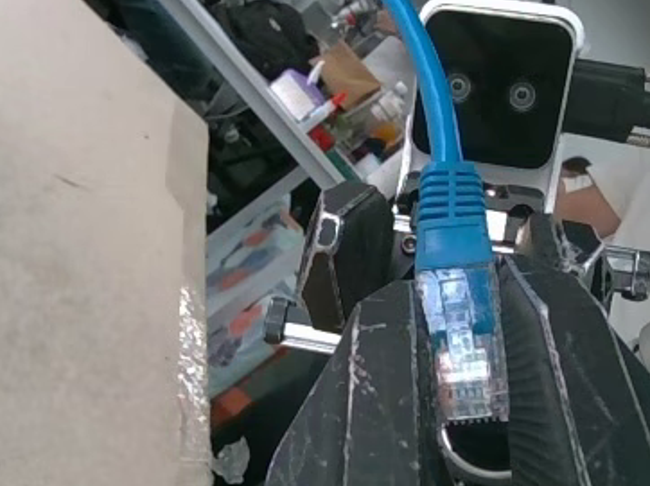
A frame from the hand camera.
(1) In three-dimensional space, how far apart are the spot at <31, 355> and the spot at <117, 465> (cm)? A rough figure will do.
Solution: About 6 centimeters apart.
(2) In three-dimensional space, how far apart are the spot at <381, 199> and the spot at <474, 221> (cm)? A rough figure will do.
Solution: About 7 centimeters apart.
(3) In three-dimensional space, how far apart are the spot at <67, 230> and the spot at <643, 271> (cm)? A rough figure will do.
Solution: About 29 centimeters apart.
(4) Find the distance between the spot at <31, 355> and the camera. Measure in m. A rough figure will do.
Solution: The depth is 0.29 meters.
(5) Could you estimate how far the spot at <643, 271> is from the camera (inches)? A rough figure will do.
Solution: Approximately 8 inches.
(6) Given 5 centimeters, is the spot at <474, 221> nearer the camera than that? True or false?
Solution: false
